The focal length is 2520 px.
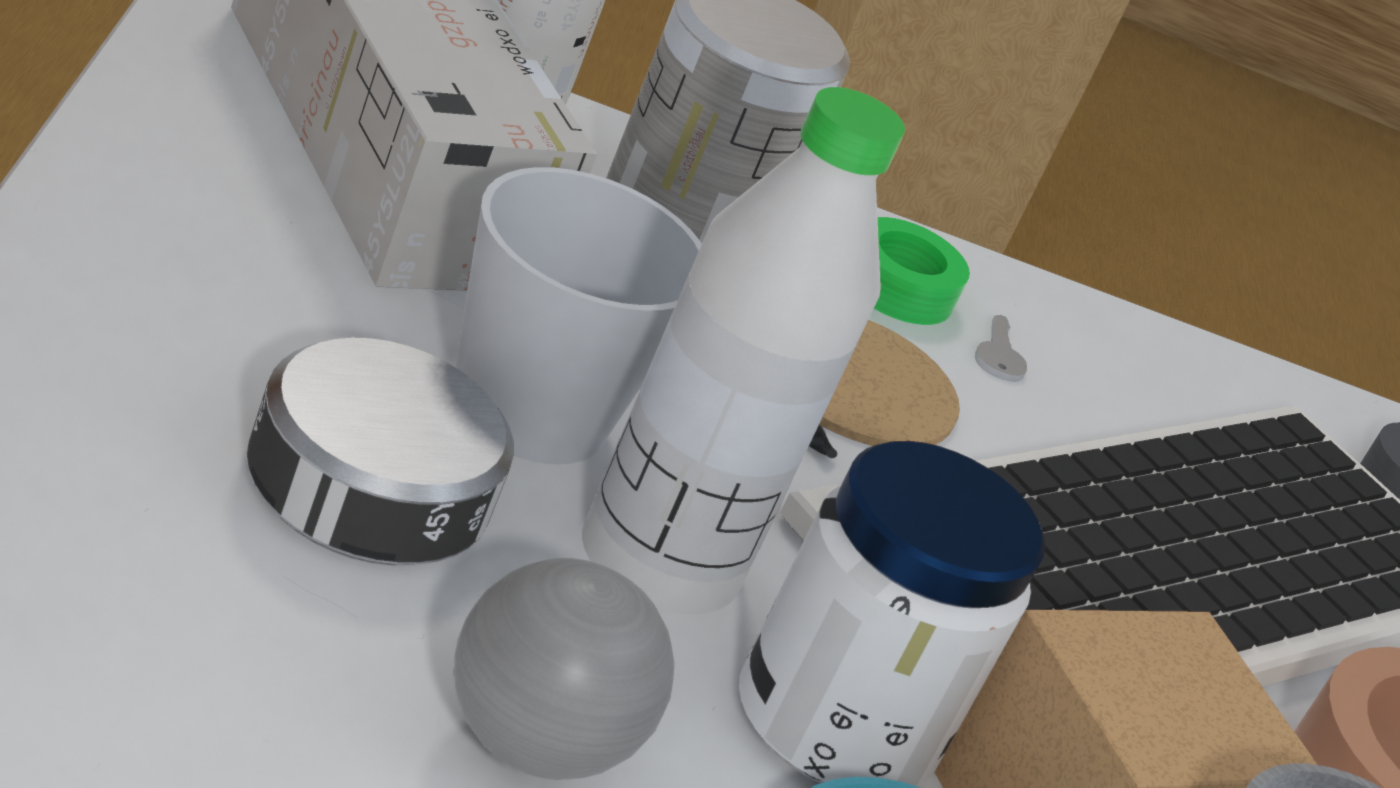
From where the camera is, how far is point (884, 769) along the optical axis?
0.804m

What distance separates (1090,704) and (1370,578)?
0.280m

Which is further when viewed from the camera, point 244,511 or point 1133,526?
point 1133,526

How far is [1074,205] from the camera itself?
3.199 meters

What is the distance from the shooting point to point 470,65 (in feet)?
3.201

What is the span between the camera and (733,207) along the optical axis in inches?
31.74

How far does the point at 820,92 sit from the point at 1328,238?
273.1 cm

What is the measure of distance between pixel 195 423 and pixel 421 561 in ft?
0.309

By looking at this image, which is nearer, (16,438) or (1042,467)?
(16,438)

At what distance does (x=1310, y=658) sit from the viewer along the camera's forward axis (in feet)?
3.133

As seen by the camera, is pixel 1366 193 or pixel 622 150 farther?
pixel 1366 193

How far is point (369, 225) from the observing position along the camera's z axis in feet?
3.148

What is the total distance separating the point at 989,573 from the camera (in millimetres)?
766

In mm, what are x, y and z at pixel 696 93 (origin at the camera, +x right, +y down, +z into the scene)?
(-1, -117, 983)

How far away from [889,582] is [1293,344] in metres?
2.428

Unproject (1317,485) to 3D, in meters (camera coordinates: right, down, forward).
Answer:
(0.258, 0.038, 1.053)

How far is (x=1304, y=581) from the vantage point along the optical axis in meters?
0.987
